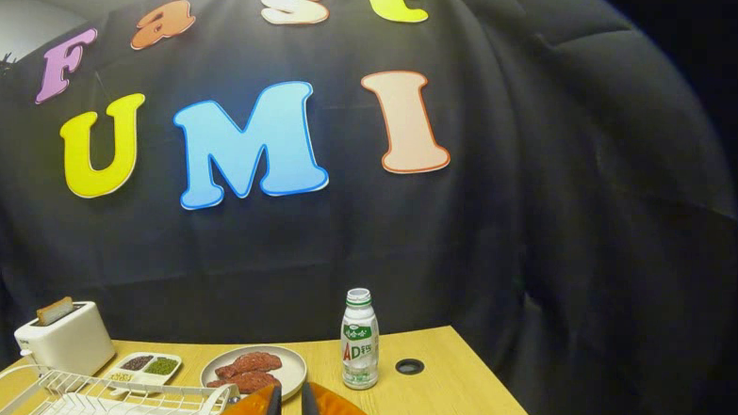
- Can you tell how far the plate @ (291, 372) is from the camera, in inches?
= 18.8
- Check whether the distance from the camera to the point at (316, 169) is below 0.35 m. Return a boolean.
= false
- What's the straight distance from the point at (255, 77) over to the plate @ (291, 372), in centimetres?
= 74.7
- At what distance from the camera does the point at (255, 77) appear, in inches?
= 25.6
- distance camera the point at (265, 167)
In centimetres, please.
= 64.6
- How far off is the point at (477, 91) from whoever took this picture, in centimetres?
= 73.2
